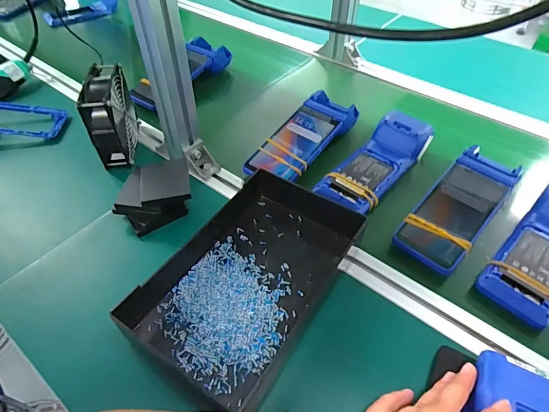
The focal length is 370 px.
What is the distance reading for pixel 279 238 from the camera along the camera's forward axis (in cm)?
48.3

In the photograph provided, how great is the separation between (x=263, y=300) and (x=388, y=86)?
52.0cm

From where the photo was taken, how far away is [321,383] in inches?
14.98

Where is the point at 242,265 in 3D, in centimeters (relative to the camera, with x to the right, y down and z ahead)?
(-3.9, 7.2, 45.4)

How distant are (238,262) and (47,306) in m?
0.22

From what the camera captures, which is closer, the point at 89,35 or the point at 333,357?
the point at 333,357

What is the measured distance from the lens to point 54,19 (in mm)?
982

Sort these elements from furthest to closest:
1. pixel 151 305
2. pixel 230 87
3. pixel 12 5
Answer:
pixel 12 5 → pixel 230 87 → pixel 151 305

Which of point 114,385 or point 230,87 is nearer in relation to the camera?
point 114,385

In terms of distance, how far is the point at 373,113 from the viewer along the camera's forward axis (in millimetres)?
732

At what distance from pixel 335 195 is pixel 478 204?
0.601ft

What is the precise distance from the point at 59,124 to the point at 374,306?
60.1 cm

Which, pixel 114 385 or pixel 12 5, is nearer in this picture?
pixel 114 385

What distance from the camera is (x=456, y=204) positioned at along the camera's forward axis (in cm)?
49.2

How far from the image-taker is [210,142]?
817mm

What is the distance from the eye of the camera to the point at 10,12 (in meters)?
1.04

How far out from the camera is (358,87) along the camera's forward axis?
779mm

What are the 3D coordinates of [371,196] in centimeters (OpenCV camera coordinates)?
(13.6, -1.4, 52.6)

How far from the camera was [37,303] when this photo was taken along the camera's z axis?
0.43 metres

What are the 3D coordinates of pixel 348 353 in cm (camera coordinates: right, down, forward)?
(7.9, 15.7, 40.0)

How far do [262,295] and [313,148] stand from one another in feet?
0.83

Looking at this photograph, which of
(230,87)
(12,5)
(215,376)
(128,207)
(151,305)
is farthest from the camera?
(12,5)

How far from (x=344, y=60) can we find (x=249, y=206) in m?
0.47
